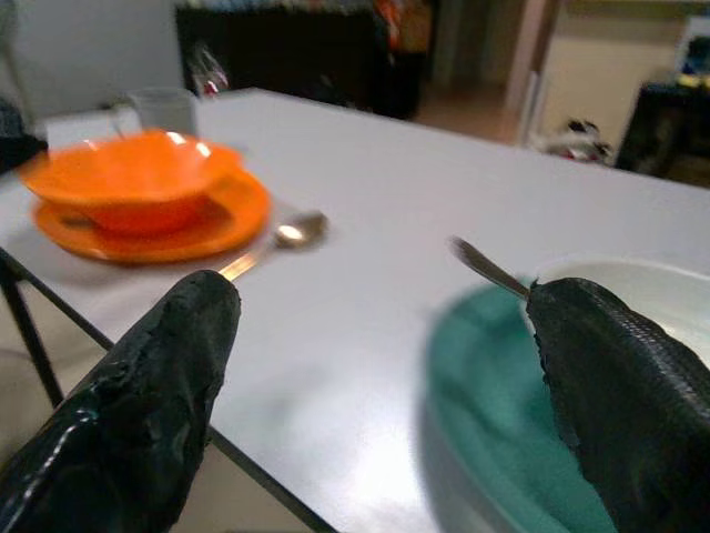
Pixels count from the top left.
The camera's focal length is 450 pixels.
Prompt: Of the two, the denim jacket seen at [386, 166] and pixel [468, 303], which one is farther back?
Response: I can't find the denim jacket in this picture.

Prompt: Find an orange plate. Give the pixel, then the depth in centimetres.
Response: [242, 217], 44.5 centimeters

